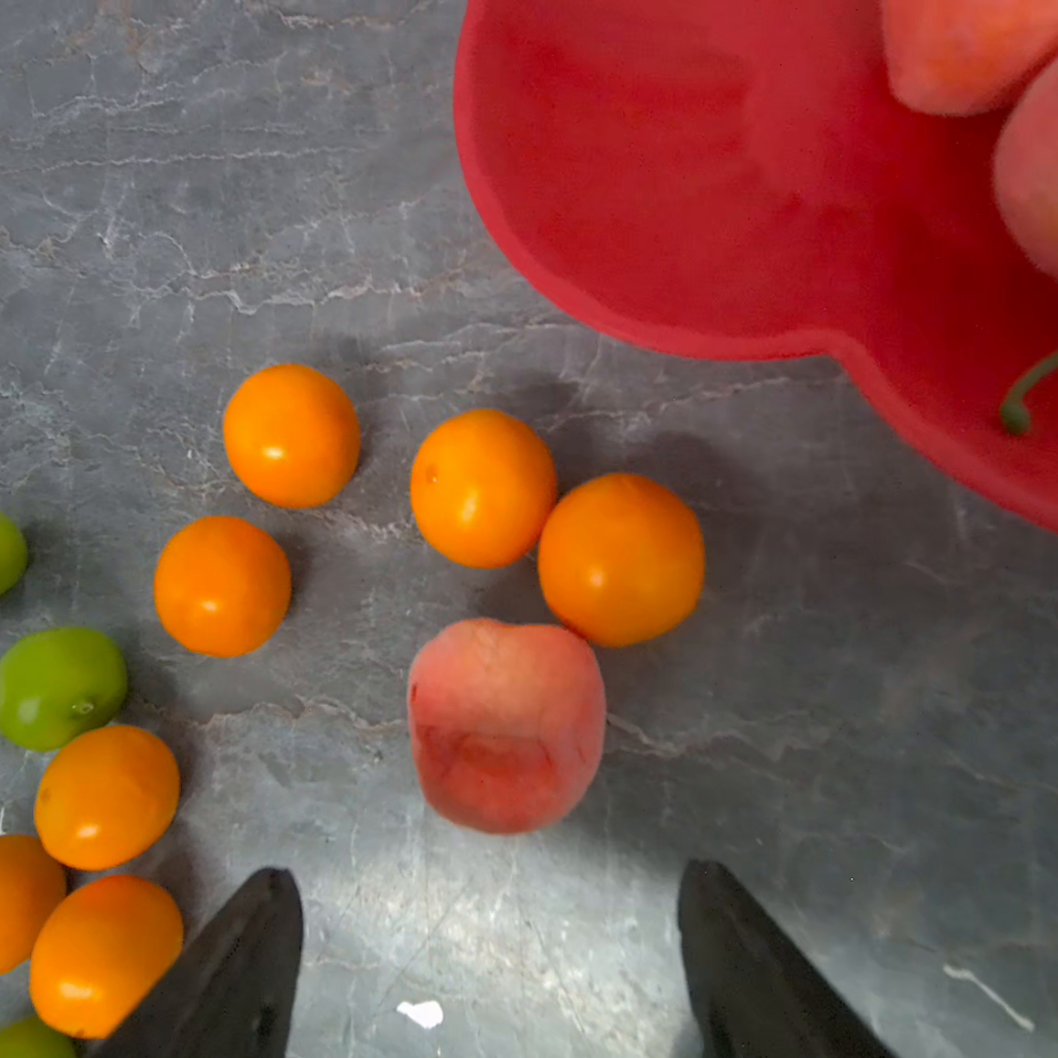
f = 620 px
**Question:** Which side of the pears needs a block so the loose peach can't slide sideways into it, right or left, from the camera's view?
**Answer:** right

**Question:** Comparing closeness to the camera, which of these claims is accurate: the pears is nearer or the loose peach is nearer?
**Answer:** the loose peach is nearer

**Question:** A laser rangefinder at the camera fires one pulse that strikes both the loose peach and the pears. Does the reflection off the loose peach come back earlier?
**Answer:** yes

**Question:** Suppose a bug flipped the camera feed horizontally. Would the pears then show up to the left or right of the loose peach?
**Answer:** right

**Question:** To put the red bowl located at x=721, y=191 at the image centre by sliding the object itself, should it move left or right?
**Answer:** left

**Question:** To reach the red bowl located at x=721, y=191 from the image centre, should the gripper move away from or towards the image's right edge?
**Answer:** towards

